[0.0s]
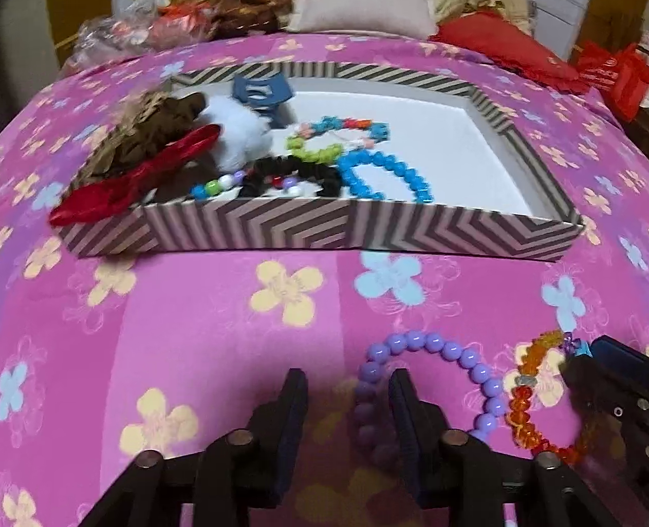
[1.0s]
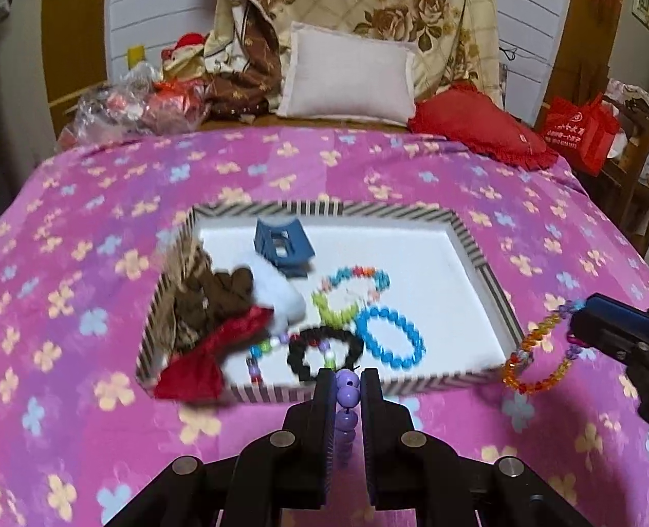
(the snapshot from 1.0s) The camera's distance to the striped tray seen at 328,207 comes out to 37.1 centimetres.
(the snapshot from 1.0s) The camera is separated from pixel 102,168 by 52.9 centimetres.
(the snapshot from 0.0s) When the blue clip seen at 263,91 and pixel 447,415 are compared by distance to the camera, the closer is pixel 447,415.
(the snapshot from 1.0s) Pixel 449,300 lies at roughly 31.3 centimetres from the camera.
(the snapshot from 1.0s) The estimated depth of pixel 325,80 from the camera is 81.2 centimetres.
